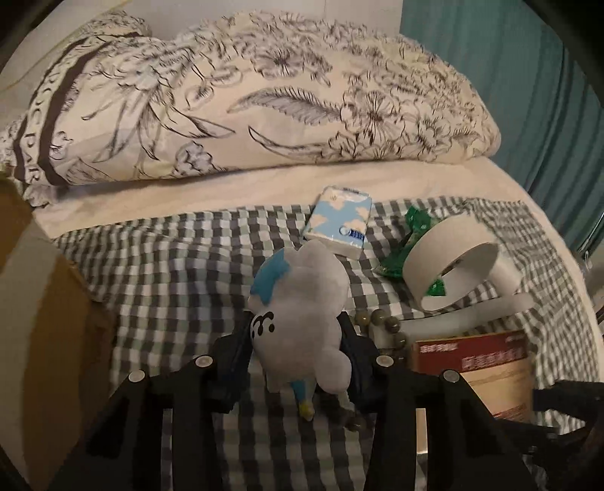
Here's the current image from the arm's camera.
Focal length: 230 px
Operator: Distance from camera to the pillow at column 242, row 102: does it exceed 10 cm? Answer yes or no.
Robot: Yes.
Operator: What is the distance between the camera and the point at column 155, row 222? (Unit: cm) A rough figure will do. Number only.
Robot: 22
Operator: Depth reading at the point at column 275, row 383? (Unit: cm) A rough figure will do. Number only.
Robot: 10
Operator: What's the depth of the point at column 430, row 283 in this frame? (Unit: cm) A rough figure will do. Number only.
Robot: 13
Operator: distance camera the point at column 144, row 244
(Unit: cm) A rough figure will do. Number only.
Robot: 19
